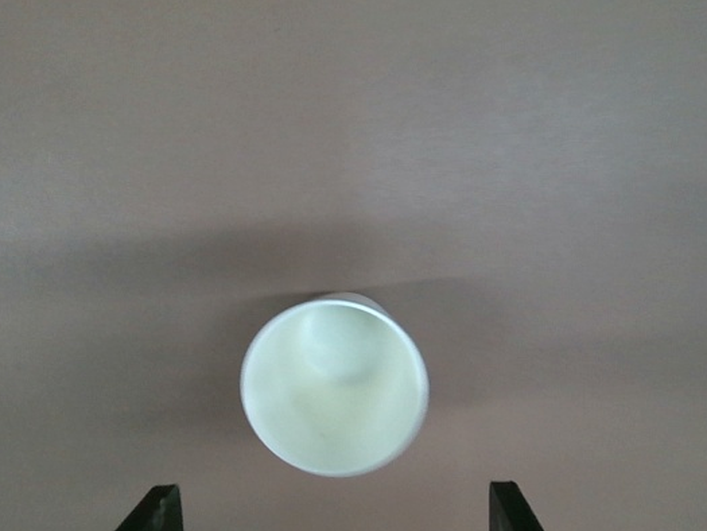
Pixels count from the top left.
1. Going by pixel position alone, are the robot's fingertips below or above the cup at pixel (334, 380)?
Below.
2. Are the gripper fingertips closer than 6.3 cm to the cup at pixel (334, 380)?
No.
